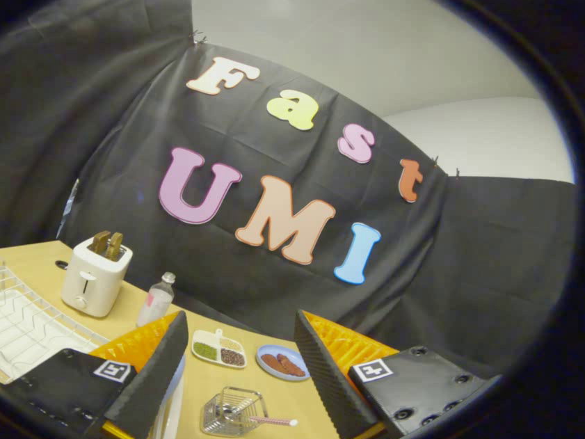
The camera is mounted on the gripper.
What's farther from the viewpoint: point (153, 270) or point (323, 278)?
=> point (323, 278)
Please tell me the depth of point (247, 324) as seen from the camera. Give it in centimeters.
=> 84.9
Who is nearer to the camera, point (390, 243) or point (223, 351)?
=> point (223, 351)
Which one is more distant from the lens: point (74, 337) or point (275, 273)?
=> point (275, 273)
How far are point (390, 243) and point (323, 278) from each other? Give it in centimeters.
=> 43.1
